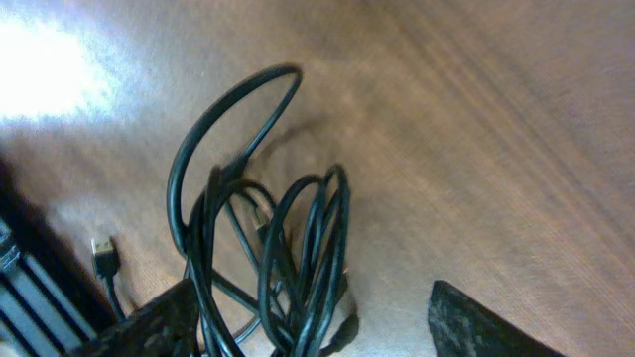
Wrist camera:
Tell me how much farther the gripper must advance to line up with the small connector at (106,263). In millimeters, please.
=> 136 millimeters
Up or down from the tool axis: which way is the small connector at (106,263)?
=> Down
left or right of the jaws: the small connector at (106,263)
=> Left
